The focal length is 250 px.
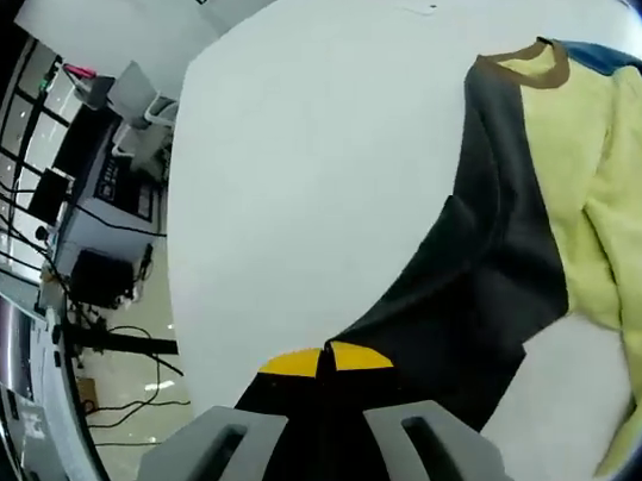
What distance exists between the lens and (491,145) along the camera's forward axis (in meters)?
0.132

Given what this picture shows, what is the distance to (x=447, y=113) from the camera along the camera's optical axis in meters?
0.168

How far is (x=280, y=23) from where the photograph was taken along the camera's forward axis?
39.1 centimetres

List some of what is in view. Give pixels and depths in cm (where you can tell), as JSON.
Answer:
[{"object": "brown ribbed collar", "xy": [531, 61]}, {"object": "smooth white table", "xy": [317, 150], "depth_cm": 21.3}, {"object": "table stand dark equipment racks", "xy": [79, 186]}]

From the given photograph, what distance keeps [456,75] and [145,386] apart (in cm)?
220.4

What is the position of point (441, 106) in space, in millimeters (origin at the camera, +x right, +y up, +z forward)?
(102, 110, 172)

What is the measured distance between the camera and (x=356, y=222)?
175 mm

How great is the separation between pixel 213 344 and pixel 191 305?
52 millimetres

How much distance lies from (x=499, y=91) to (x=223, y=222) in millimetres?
280

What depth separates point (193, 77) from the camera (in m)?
0.494

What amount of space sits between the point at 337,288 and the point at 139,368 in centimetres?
209.5

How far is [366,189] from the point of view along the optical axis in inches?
7.07

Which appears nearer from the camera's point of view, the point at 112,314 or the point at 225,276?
the point at 225,276

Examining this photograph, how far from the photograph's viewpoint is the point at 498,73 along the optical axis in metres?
0.143

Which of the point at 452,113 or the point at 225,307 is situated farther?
the point at 225,307

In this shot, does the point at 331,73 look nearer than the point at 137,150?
Yes

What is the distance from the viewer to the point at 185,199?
0.287 m

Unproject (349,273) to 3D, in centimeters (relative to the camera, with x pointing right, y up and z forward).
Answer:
(1.9, -2.2, 16.6)
